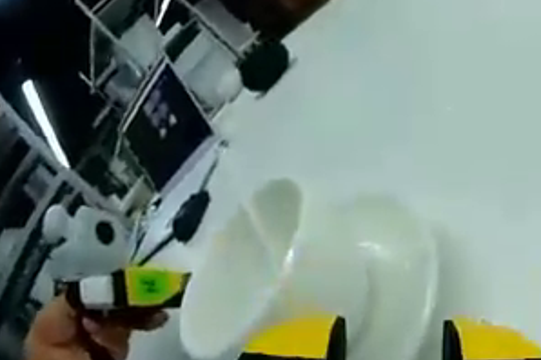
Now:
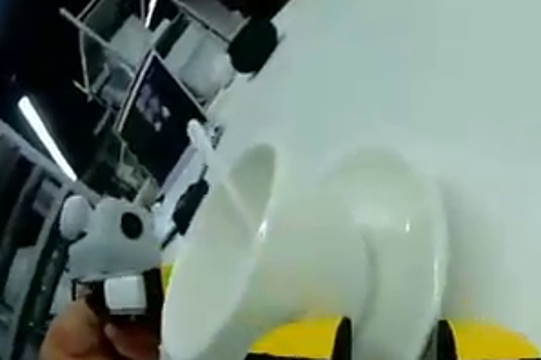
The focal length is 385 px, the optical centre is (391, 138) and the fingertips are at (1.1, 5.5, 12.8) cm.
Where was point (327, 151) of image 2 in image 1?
[332, 184]
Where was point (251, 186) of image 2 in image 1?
[272, 215]
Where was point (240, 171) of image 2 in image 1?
[266, 197]
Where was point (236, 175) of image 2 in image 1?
[262, 200]
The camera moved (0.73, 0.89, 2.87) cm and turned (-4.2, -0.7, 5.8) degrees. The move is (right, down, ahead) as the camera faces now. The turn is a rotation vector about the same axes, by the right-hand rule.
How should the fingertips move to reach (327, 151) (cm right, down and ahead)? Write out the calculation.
Same point in image 1: (332, 184)
Lens distortion: too large to triangulate
Depth by eye ≈ 28.7 cm
Right of the camera = (x - centre x) * depth / focal length = (327 - 391) * 28.7 / 385 = -4.8 cm
Down from the camera = (y - centre y) * depth / focal length = (151 - 138) * 28.7 / 385 = 1.0 cm
Offset = (right, down, depth) - fingertips = (-4.8, 1.0, 28.7) - (1.1, 5.5, 12.8) = (-5.9, -4.5, 15.9) cm
Would closing now pinch that exact spot? no
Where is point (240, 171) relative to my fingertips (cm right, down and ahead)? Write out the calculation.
Same point in image 1: (266, 197)
Lens distortion: small
Corrected for the turn = (266, 197) rotated by (4.2, 0.7, -5.8) degrees = (277, 180)
Parallax in x = 277 - 240 = 37 px
Pixels from centre = 277 - 391 = -114 px
Depth = (focal length * move right - pixels from centre * move ahead) / parallax = (385 * 0.73 - (-114) * 2.87) / 37 = (281.05 - (-327.18)) / 37 = 608.23 / 37 = 16.4 cm
Right of the camera ≈ -6.8 cm
Down from the camera ≈ 1.5 cm
Offset = (right, down, depth) - fingertips = (-6.8, 1.5, 16.4) - (1.1, 5.5, 12.8) = (-7.9, -4.0, 3.6) cm
Would closing now pinch that exact spot? no
